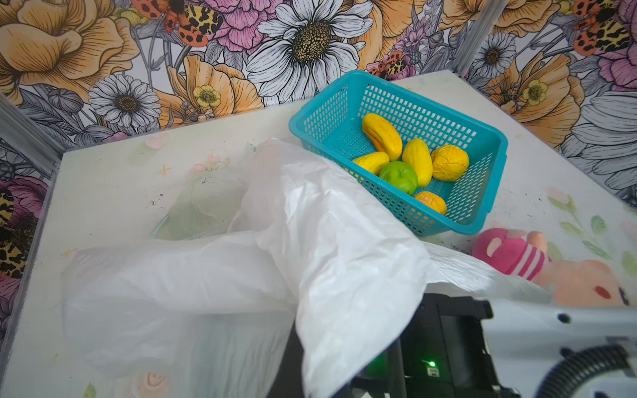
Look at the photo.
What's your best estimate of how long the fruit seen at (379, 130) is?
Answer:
0.124m
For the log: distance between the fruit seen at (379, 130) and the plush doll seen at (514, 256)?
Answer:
0.319m
